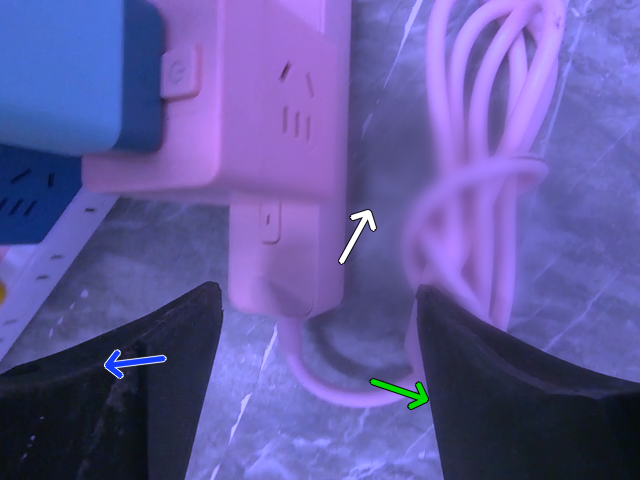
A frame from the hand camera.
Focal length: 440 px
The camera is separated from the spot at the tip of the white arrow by 19.8 cm.
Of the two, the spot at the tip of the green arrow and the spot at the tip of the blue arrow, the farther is the spot at the tip of the green arrow.
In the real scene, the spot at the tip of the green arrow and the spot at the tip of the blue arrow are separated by 15.3 cm, point to point.
